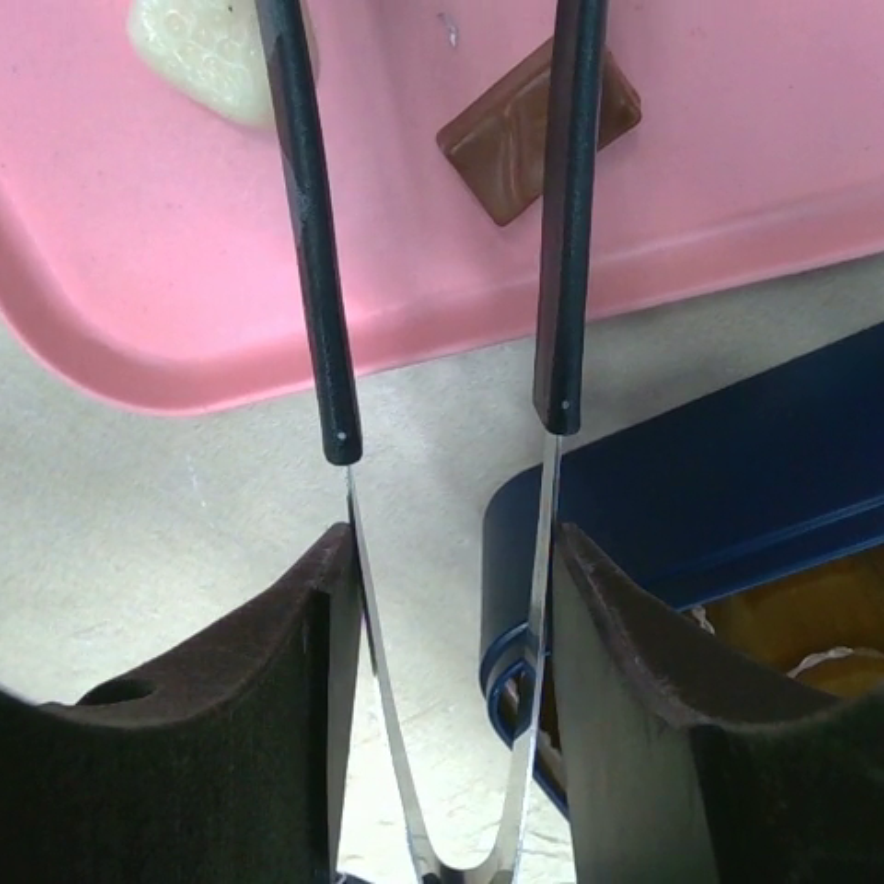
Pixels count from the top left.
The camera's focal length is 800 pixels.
<question>Which way, and how far, should the hand shift sideways to be centered on the pink tray seen at (864, 127)? Tell me briefly.</question>
<answer>Around 3.2 inches right.</answer>
<question>By how much should the gripper move forward to bring its tips level with the chocolate seen at (496, 137)? Tell me briefly.</question>
<answer>About 2.2 inches, forward only.</answer>
<question>How far ahead of the fingertips, in the direction they point, is the pink tray seen at (864, 127)? Tell me briefly.</question>
<answer>Close to 2.6 inches.</answer>
<question>The gripper needs to line up with the chocolate seen at (496, 137); what side-to-side move does that take? Tell me briefly.</question>
<answer>About 0.3 inches right, I think.</answer>
